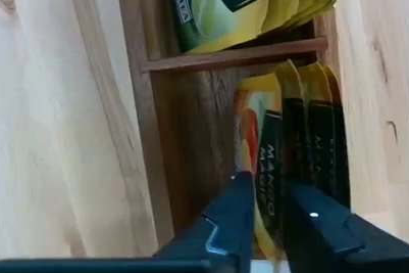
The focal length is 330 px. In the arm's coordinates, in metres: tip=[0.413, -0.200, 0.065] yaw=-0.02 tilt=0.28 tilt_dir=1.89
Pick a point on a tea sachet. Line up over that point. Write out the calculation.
Tea sachet: at (267, 161)
Going straight down, the gripper lands at: (271, 189)
Error right in the image: about -0.001 m
Error up in the image: about 0.011 m
Image right, in the arm's axes = (cos(yaw), sin(yaw)) = (cos(-0.02), sin(-0.02)) = (1.000, -0.020)
Image up, in the arm's axes = (-sin(yaw), cos(yaw)) = (0.020, 1.000)
Move = error right * image right + error up * image up = -0.001 * (1.000, -0.020) + 0.011 * (0.020, 1.000) = (-0.001, 0.011) m
New position = tip + move = (0.413, -0.200) + (-0.001, 0.011) = (0.412, -0.189) m
Length of the move = sqrt((-0.001)^2 + 0.011^2) = 0.011 m
Already lined up (within 0.02 m)? 0.011 < 0.02, so yes
